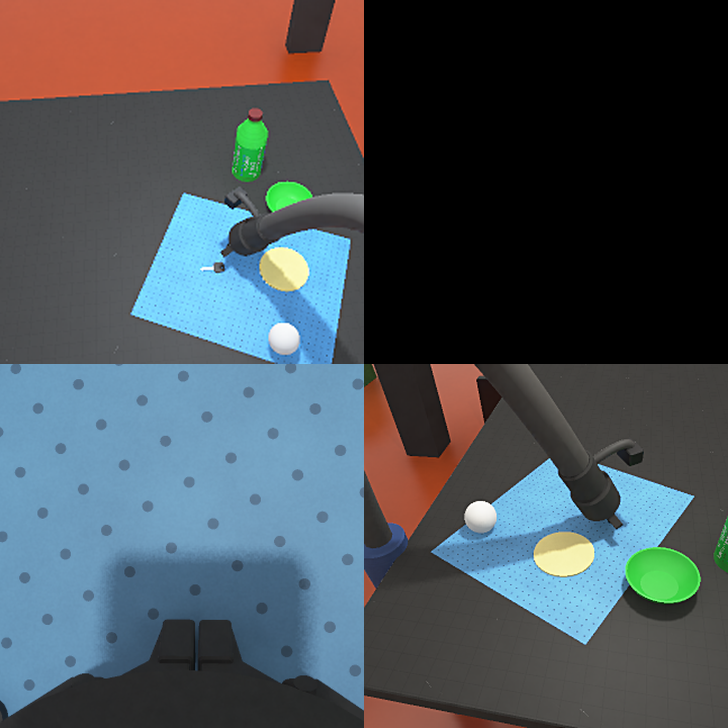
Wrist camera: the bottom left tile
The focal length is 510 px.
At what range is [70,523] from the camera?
13.1 centimetres

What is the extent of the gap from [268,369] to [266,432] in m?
0.016

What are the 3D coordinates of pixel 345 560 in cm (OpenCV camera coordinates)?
(4.0, 0.4, 12.3)

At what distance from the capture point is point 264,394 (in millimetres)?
127

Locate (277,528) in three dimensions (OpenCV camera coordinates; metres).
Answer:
(0.024, -0.004, 0.125)

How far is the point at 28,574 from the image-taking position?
0.131m

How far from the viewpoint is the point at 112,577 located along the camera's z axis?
12.9cm

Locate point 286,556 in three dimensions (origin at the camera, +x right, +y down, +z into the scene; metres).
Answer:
(0.026, 0.003, 0.125)

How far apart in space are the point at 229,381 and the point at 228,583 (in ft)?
0.165

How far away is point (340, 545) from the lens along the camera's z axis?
0.405 feet

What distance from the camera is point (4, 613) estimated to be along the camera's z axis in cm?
13.1

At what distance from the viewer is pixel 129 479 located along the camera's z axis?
0.424 feet

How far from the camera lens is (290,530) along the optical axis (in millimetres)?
125

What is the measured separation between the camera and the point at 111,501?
0.425 feet

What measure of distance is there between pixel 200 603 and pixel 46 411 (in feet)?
0.206
